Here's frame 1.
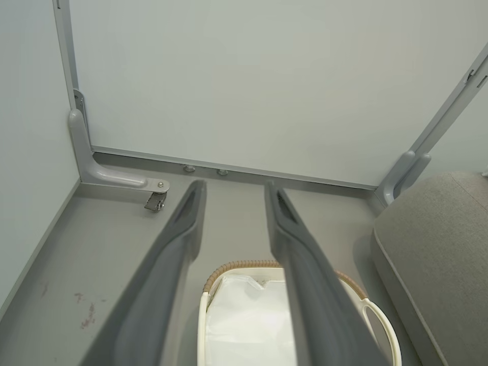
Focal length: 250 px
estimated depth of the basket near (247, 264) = 44 cm
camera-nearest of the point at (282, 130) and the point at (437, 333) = The point at (437, 333)
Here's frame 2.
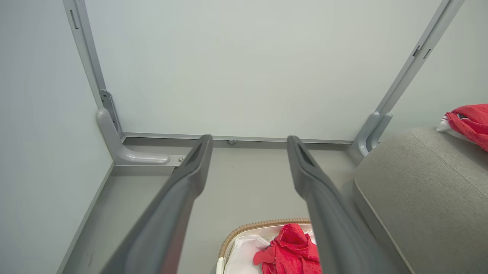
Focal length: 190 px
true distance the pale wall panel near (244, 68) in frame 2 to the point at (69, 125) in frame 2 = 44 cm
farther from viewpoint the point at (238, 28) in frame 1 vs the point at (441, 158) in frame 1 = The point at (441, 158) in frame 1
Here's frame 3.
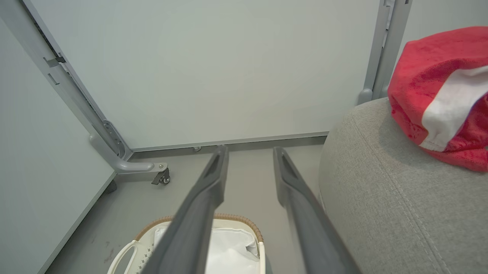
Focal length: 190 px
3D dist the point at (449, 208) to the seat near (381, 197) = 6 cm
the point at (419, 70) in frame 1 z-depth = 62 cm
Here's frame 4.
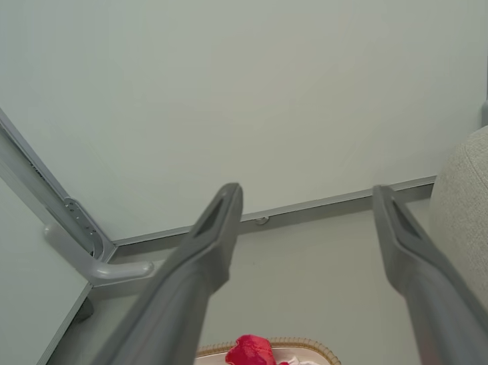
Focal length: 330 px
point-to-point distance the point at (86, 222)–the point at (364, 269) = 69 cm
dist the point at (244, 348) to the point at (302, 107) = 43 cm
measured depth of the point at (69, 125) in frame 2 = 34 cm
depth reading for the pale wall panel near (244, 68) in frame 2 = 55 cm
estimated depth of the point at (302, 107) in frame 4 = 63 cm
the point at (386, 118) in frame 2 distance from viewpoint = 75 cm
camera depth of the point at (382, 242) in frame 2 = 48 cm
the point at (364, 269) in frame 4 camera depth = 64 cm
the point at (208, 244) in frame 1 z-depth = 62 cm
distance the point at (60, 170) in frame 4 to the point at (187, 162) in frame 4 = 31 cm
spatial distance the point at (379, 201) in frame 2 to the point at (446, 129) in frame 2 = 24 cm
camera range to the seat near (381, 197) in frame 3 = 23 cm
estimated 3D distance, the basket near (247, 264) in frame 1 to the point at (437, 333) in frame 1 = 37 cm
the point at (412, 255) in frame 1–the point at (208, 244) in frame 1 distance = 45 cm
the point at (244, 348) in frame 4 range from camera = 44 cm
